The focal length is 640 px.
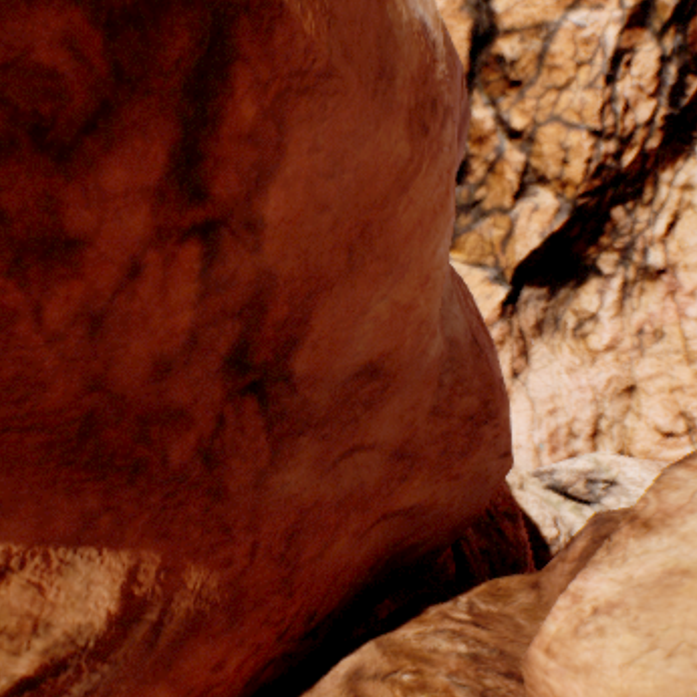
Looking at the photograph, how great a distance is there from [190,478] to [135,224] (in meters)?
1.96

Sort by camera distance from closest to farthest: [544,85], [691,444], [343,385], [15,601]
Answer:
[15,601] < [343,385] < [544,85] < [691,444]

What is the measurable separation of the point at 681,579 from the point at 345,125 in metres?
3.37

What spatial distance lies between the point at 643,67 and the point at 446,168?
20254 millimetres

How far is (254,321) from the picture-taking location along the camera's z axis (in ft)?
15.0

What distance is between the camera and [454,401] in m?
7.87

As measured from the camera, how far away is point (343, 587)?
7.24 meters

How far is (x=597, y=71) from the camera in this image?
71.9 ft

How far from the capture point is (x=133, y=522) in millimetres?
4301

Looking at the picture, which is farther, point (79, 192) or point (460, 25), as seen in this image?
point (460, 25)

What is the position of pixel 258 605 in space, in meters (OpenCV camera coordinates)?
(-0.81, 2.31, 5.56)

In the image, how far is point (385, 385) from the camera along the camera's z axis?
248 inches

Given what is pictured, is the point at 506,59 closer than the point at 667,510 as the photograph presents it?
No

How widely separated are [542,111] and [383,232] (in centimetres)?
1994

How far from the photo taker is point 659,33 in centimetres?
2236

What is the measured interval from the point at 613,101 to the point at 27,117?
2285 cm

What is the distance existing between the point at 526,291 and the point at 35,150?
937 inches

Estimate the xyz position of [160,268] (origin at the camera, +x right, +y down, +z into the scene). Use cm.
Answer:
(-111, -45, 371)

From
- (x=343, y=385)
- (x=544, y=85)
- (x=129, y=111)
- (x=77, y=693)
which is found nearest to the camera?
(x=129, y=111)

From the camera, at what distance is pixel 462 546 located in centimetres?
1692

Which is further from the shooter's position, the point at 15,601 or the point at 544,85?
the point at 544,85

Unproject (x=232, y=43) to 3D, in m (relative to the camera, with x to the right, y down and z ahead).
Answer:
(-0.60, -1.53, 3.33)

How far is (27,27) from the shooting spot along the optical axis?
265 cm
